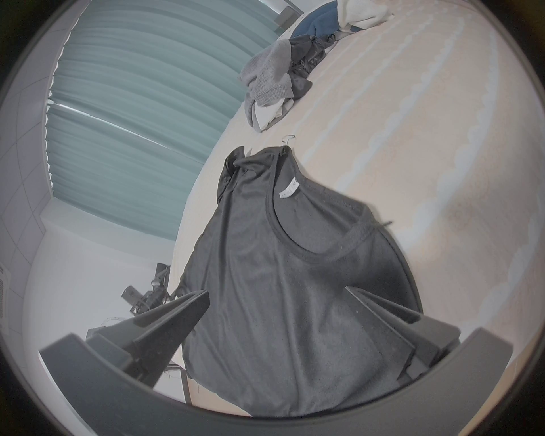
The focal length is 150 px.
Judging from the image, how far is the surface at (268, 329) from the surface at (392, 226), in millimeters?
160 mm
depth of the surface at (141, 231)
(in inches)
79.8 in
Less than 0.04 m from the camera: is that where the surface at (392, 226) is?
No
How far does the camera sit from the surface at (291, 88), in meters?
0.240 m
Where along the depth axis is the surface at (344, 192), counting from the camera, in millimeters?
132 mm
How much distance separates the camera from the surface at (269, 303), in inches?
6.1 in
